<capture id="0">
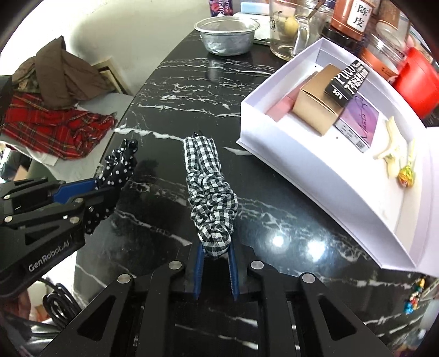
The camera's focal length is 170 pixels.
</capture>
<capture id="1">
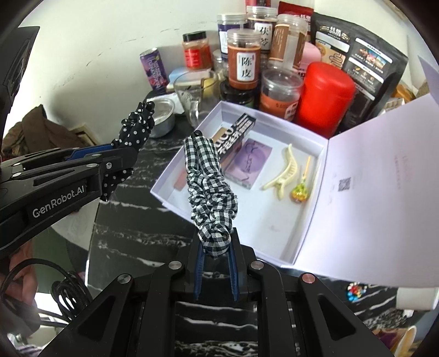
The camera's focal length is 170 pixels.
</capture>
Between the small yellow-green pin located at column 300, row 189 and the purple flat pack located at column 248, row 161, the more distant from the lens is the purple flat pack.
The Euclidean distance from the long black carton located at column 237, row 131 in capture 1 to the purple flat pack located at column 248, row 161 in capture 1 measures six centimetres.
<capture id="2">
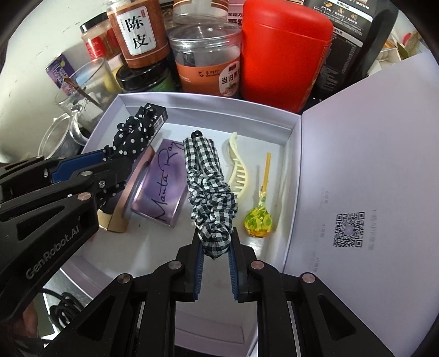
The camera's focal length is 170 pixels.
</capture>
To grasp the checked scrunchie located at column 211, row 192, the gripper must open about three centimetres.
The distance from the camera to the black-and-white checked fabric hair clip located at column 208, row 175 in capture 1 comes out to twelve centimetres.
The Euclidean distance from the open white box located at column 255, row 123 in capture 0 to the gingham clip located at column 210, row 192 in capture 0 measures six centimetres.
